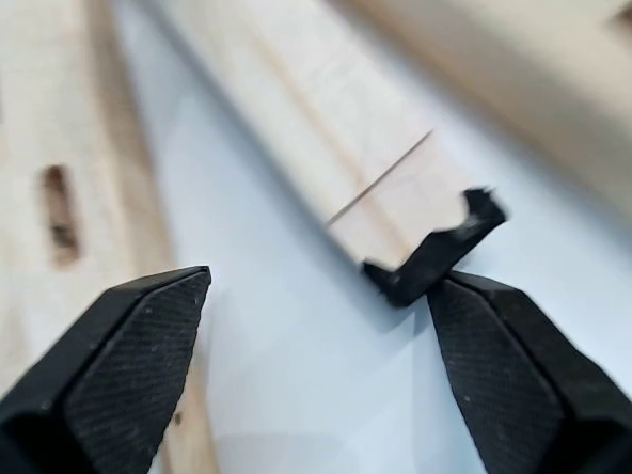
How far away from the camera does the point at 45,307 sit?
0.282 feet

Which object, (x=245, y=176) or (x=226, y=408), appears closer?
(x=226, y=408)

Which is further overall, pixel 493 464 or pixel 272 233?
pixel 272 233

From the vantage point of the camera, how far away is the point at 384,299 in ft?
0.325

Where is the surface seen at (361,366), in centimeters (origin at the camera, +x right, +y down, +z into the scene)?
(1.3, 3.8, 9.4)

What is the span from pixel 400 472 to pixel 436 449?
1.1 cm

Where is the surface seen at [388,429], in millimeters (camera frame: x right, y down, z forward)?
(20, 54, 88)

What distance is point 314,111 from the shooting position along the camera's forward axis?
95 millimetres

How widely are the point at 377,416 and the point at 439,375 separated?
21 millimetres

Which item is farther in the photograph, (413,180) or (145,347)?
(413,180)

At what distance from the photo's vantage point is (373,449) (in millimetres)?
87

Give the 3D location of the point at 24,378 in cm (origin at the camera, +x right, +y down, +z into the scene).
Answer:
(-4.7, 2.3, 5.0)

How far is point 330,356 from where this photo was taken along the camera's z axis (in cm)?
9.5

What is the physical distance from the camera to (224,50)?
0.338ft

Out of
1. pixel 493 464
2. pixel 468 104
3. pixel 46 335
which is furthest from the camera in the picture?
pixel 468 104

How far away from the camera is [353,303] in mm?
99

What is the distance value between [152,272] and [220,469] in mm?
60

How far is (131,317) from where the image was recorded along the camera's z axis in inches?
2.37

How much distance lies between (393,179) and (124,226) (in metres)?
0.075

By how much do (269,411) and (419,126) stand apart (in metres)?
0.091

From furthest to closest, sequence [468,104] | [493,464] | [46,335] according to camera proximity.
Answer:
[468,104] → [46,335] → [493,464]

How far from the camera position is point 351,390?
0.092m

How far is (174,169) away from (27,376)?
0.086 m
